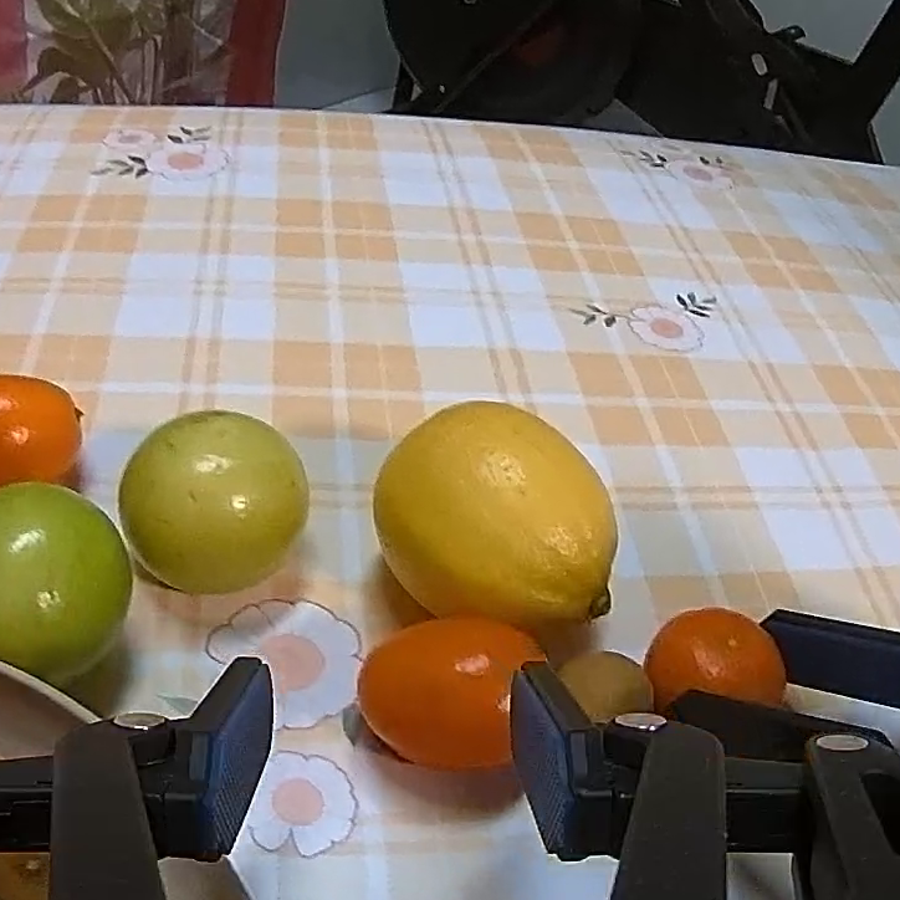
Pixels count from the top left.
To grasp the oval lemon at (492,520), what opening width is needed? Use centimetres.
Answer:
5.8 cm
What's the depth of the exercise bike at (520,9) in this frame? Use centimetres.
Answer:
124.9 cm
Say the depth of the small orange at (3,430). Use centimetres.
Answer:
23.3 cm
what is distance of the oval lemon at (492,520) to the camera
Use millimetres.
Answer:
207 mm
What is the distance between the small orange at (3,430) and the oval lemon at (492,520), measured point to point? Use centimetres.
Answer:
13.0 cm
